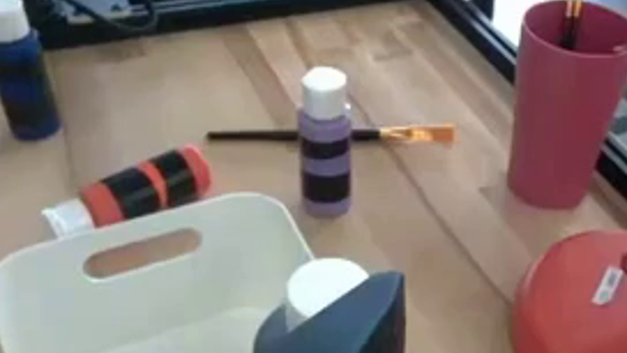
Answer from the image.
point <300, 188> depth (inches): 21.1
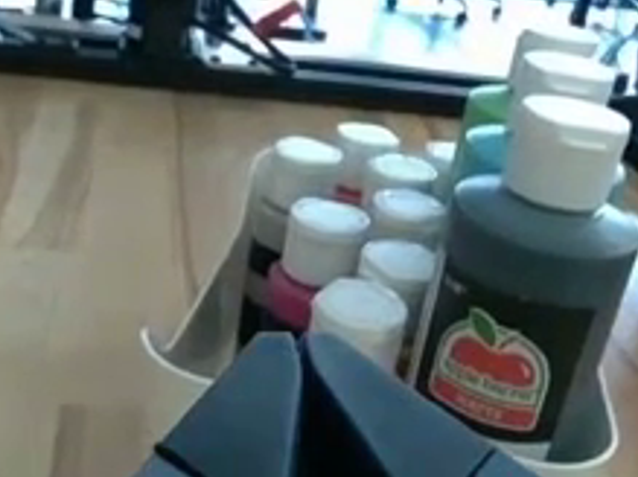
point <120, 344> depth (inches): 16.2
